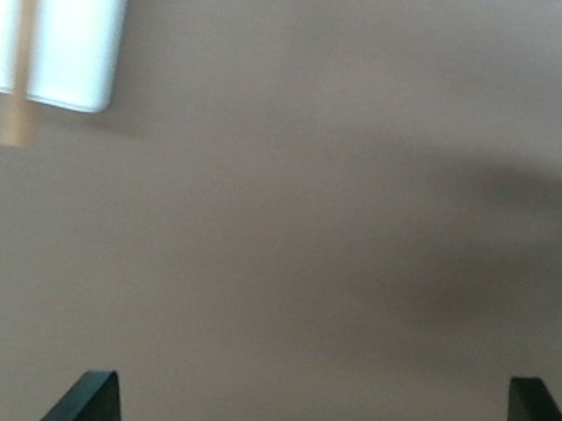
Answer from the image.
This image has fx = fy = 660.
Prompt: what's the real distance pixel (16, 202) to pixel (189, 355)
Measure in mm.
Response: 181 mm

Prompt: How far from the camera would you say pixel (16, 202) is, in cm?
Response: 51.0 cm

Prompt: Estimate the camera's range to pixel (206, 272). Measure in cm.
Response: 53.2 cm

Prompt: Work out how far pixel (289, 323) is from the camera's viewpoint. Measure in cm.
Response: 55.0 cm

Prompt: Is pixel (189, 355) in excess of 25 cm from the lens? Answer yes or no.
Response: yes

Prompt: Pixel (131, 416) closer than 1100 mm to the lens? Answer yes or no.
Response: yes

